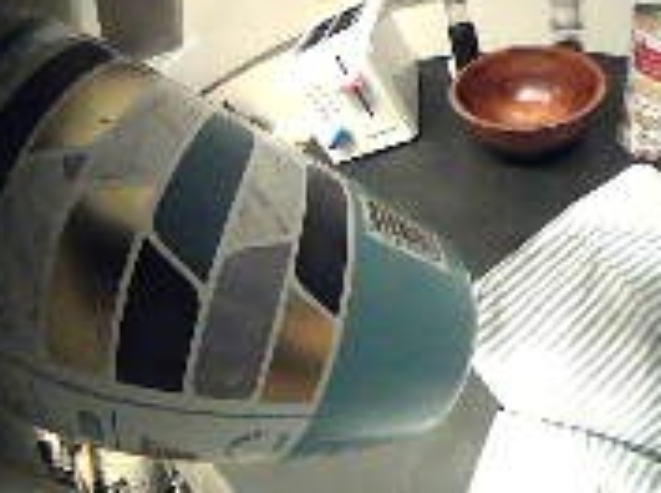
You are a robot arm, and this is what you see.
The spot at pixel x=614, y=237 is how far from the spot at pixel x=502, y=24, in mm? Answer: roughly 563 mm
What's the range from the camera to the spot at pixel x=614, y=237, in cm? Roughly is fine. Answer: About 18 cm from the camera.
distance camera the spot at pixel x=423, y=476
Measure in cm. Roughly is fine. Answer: It's 22 cm away.
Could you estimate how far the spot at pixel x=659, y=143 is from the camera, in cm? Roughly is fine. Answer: Somewhere near 16 cm.
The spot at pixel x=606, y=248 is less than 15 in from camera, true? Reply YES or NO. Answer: YES
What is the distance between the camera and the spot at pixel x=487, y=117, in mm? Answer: Roughly 323 mm from the viewpoint.
